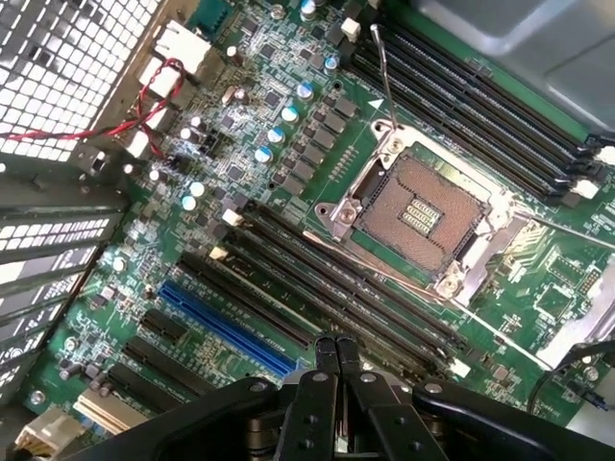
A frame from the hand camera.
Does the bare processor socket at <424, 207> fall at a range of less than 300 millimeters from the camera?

Yes.

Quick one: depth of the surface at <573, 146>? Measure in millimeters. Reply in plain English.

Along the camera's viewing axis, the surface at <573, 146> is 202 millimeters out.

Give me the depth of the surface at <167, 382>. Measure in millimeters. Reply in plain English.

The surface at <167, 382> sits 227 millimeters from the camera.

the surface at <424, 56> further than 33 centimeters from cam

No.

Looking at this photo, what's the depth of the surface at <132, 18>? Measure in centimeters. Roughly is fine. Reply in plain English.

In this image, the depth of the surface at <132, 18> is roughly 16 centimeters.

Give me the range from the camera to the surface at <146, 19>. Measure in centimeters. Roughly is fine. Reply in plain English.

The depth of the surface at <146, 19> is 17 centimeters.

